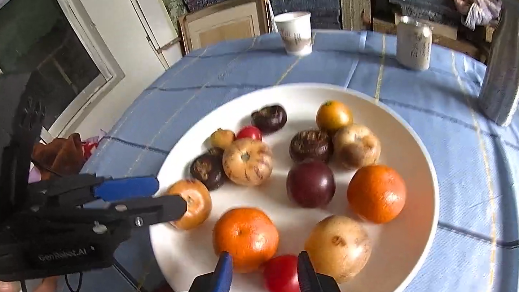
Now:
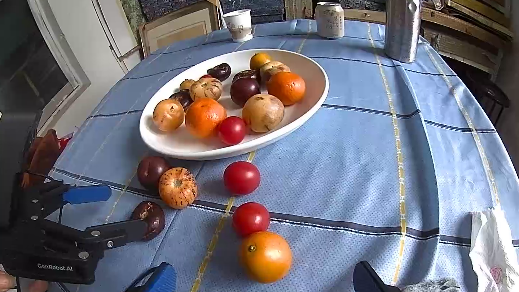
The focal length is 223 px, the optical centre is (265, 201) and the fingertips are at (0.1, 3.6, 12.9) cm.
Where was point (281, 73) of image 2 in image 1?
[372, 167]
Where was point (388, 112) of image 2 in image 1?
[488, 238]
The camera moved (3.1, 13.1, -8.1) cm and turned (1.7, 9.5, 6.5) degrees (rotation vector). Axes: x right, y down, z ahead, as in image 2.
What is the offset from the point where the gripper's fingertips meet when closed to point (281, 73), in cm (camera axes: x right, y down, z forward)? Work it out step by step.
In image 1: (372, 167)
Lens distortion: too large to triangulate
Depth by eye ~ 23.7 cm
Right of the camera ~ 1.9 cm
Down from the camera ~ -15.6 cm
Offset = (right, down, depth) - fingertips = (1.9, -15.6, 23.7) - (0.1, 3.6, 12.9) = (1.8, -19.2, 10.8) cm
Between the fingers? no
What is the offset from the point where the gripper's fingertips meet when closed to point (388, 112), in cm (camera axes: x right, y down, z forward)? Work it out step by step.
In image 1: (488, 238)
Lens distortion: too large to triangulate
Depth by eye ~ 23.9 cm
Right of the camera ~ 15.8 cm
Down from the camera ~ -11.4 cm
Offset = (right, down, depth) - fingertips = (15.8, -11.4, 23.9) - (0.1, 3.6, 12.9) = (15.7, -15.0, 11.0) cm
Between the fingers? no
